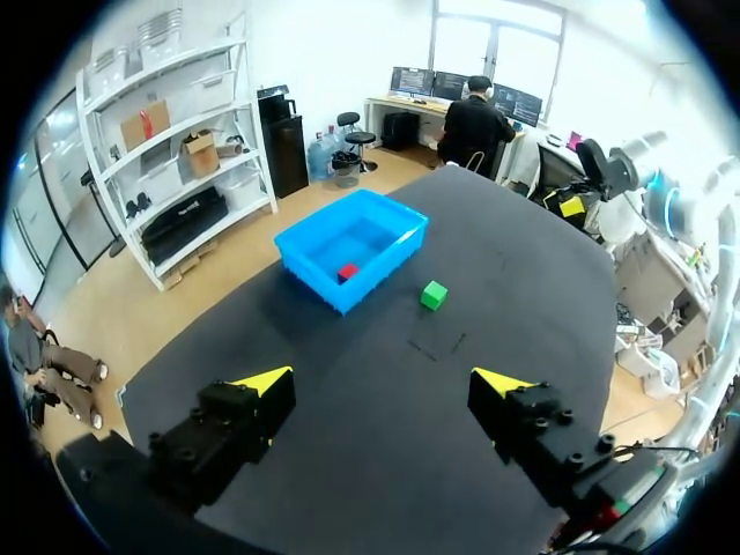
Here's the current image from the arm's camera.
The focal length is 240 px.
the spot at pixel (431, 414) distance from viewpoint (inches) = 10.9
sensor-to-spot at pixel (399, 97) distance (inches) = 88.3
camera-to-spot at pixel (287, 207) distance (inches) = 71.9
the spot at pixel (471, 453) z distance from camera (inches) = 9.4
